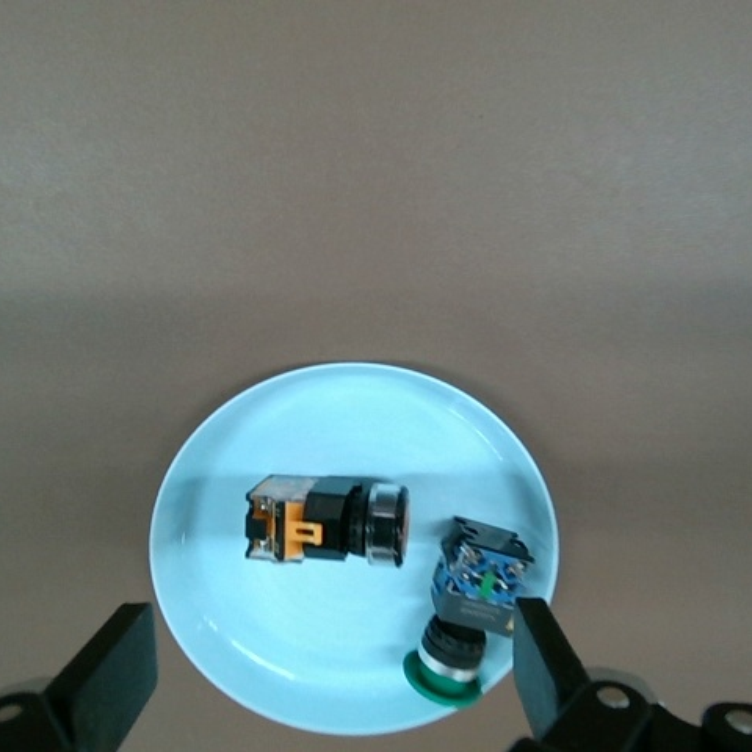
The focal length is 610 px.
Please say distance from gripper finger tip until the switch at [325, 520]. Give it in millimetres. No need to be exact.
I'd put it at 84 mm.
